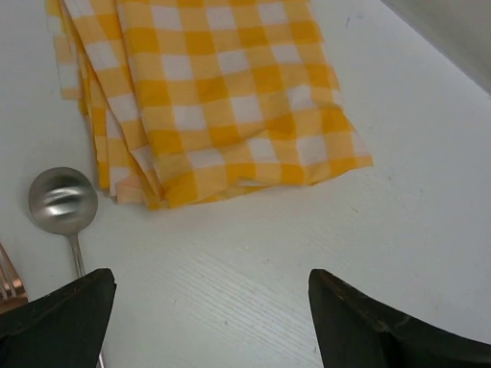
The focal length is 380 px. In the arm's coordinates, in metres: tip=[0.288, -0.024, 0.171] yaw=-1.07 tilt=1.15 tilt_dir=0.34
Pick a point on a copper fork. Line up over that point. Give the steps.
Copper fork: pixel (5, 295)
Going straight down, the gripper lands at: (156, 296)
Error right in the picture ~ -0.108 m
Error up in the picture ~ -0.003 m
Picture right, in the arm's axes = (cos(yaw), sin(yaw)) = (cos(-1.07), sin(-1.07)) = (0.480, -0.877)
Picture up, in the arm's axes = (-sin(yaw), cos(yaw)) = (0.877, 0.480)
Move = error right * picture right + error up * picture up = -0.108 * (0.480, -0.877) + (-0.003) * (0.877, 0.480) = (-0.054, 0.093) m
New position = tip + move = (0.288, -0.024) + (-0.054, 0.093) = (0.234, 0.069) m
Length of the move = sqrt((-0.054)**2 + 0.093**2) = 0.108 m
Lined up to begin with (within 0.02 m)? 0.108 >= 0.02, so no
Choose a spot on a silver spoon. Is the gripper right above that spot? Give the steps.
Silver spoon: pixel (62, 201)
Going straight down, the gripper lands at: (156, 296)
Error right in the picture ~ -0.074 m
Error up in the picture ~ 0.065 m
Picture right, in the arm's axes = (cos(yaw), sin(yaw)) = (cos(-1.07), sin(-1.07)) = (0.480, -0.877)
Picture up, in the arm's axes = (-sin(yaw), cos(yaw)) = (0.877, 0.480)
Move = error right * picture right + error up * picture up = -0.074 * (0.480, -0.877) + 0.065 * (0.877, 0.480) = (0.021, 0.096) m
New position = tip + move = (0.288, -0.024) + (0.021, 0.096) = (0.309, 0.072) m
Length of the move = sqrt(0.021**2 + 0.096**2) = 0.098 m
Lined up (within 0.02 m)? 0.098 >= 0.02, so no
